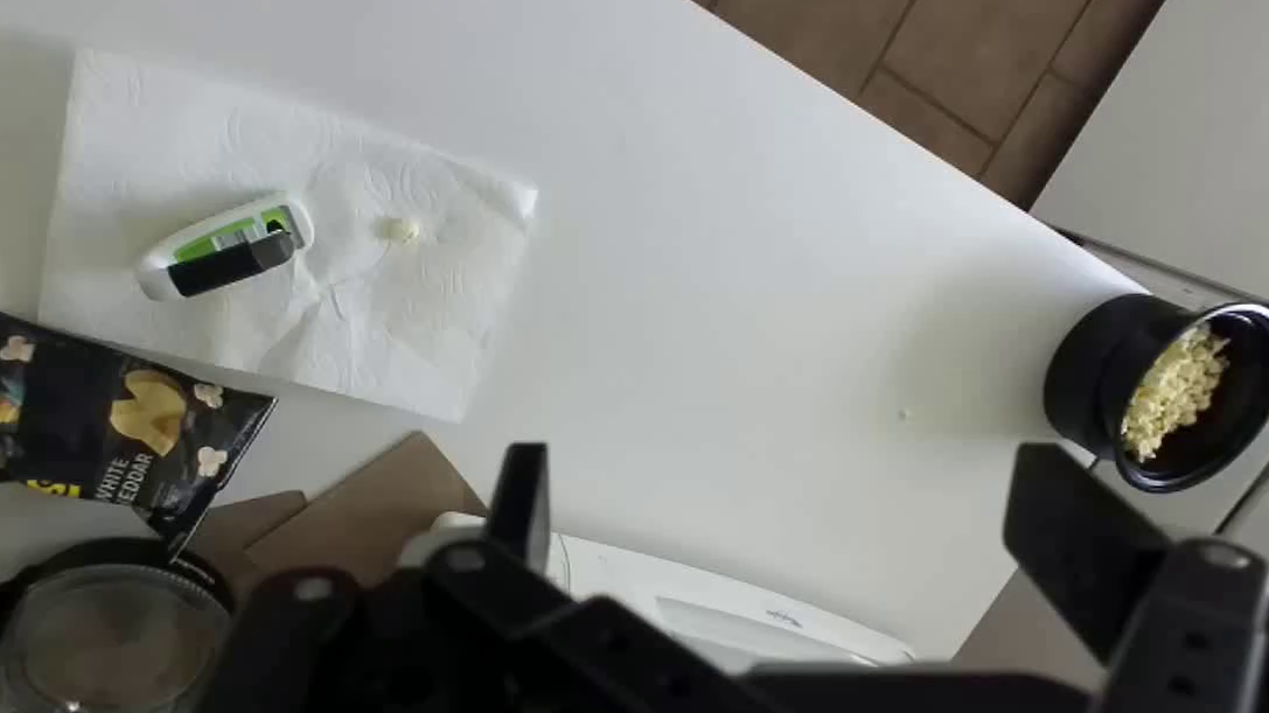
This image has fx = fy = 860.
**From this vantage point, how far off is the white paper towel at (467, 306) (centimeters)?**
60.9 cm

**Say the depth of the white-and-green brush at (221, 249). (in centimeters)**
50.6 cm

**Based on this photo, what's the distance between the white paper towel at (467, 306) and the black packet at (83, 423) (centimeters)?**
25.0 cm

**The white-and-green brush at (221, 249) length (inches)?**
4.1 in

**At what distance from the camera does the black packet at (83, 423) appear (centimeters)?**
52.9 cm

